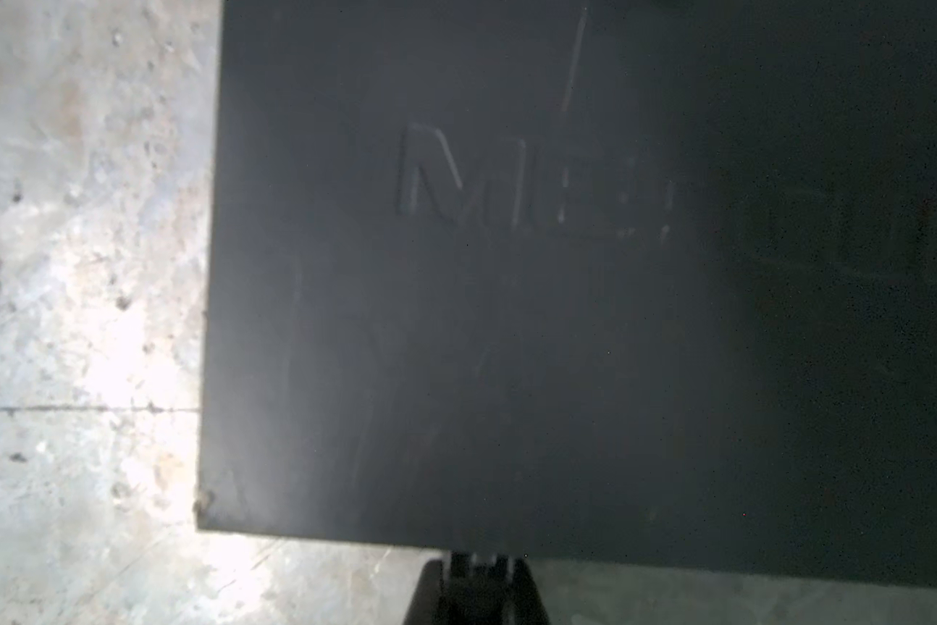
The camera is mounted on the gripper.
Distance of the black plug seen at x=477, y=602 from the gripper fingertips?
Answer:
1.5 centimeters
